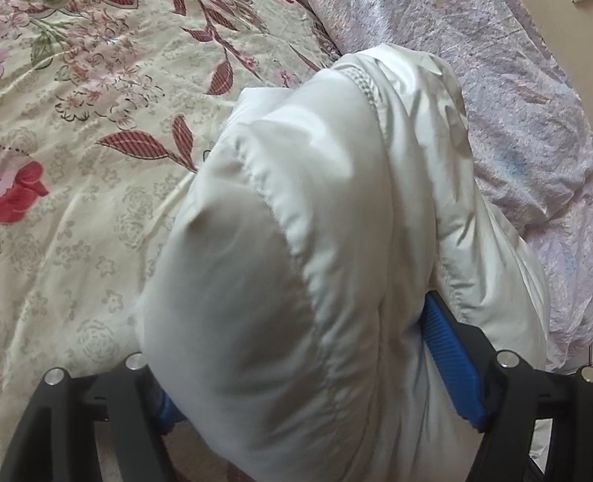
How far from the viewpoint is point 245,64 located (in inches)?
7.92

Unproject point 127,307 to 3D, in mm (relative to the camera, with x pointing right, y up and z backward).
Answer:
(-61, -24, -100)

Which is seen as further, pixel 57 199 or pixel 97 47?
pixel 97 47

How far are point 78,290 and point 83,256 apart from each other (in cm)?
1.2

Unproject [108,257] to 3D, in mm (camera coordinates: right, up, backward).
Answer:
(-69, -7, -100)

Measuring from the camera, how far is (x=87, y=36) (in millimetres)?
107

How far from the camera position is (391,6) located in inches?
11.71

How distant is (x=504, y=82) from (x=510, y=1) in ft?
0.49

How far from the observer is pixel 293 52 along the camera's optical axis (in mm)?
258

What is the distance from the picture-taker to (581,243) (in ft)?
1.44

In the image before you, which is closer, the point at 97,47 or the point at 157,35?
the point at 97,47

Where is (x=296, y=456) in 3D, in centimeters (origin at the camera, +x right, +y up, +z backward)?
(-0.1, -5.7, -7.0)

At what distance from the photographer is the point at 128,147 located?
117 millimetres

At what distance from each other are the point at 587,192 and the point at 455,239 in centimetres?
58.3

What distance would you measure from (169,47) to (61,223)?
122 millimetres

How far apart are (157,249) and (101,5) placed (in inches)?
5.66

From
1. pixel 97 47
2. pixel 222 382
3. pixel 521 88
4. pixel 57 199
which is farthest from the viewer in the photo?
pixel 521 88

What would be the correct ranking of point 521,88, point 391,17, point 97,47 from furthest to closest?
1. point 521,88
2. point 391,17
3. point 97,47

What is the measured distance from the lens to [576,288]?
1.490 feet

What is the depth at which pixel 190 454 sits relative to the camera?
0.10m

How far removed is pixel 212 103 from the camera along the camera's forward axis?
163mm

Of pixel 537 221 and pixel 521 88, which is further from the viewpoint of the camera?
pixel 537 221

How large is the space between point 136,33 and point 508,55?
1.479 ft
